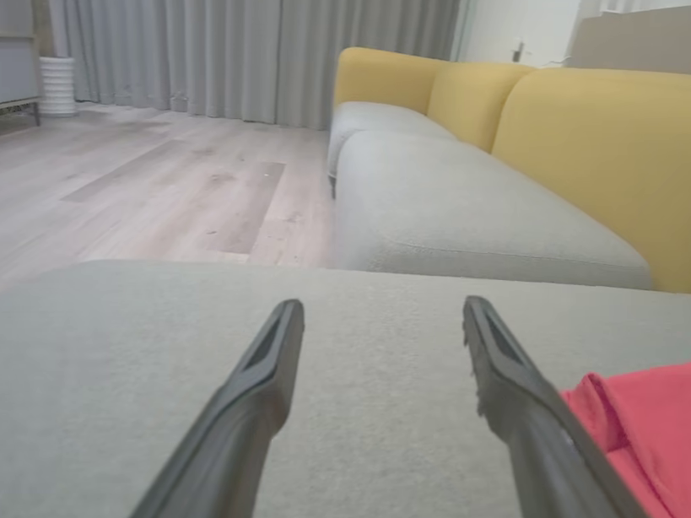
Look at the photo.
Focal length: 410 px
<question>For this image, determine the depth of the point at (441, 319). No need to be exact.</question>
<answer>I'd say 38 cm.</answer>
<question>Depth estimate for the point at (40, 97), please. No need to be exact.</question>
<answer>It's about 259 cm away.</answer>
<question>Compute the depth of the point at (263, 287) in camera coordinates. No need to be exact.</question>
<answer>Estimated at 43 cm.</answer>
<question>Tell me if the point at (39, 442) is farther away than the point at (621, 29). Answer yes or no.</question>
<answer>No</answer>
